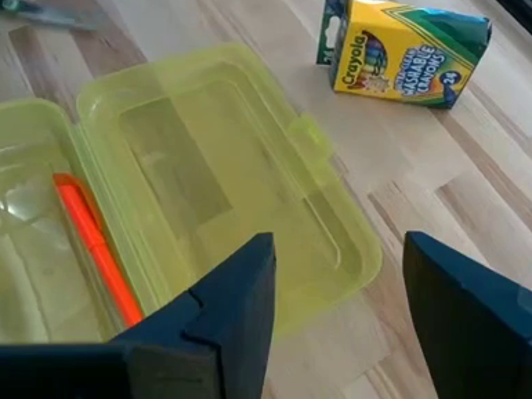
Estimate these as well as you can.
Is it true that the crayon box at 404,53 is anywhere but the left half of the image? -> yes
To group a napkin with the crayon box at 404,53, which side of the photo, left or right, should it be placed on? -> right
